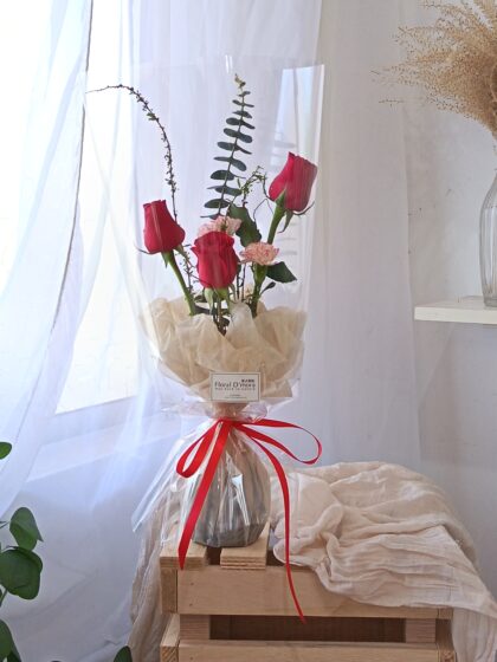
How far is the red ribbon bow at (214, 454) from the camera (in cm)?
93.0
